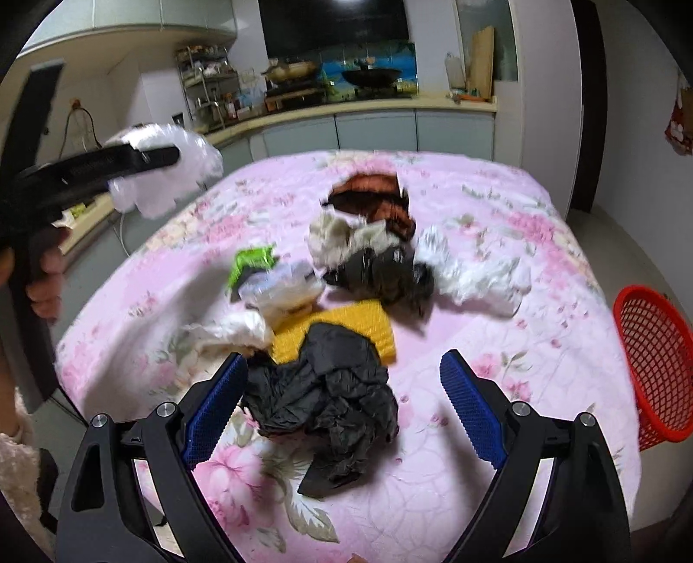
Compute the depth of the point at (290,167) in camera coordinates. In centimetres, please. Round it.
50

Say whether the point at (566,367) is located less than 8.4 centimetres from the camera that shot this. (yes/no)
no

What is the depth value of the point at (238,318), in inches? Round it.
7

